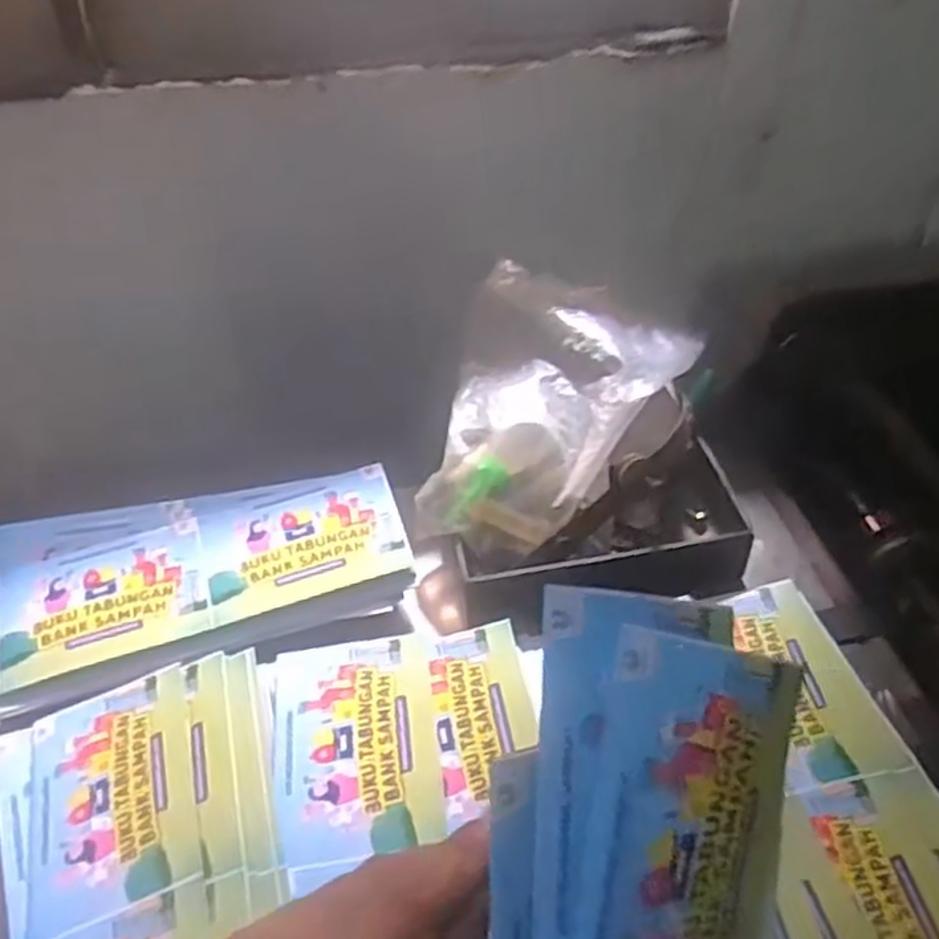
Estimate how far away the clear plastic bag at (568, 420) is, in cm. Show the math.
Endpoints: (600, 287), (520, 553)
Real span ~ 23.0 cm
Apparent span = sqrt((600 - 520)**2 + (553 - 287)**2) = 278 px
Focal length ~ 870 px
Depth = focal length * real span / apparent span = 870 * 23.0 / 278 = 72.0 cm
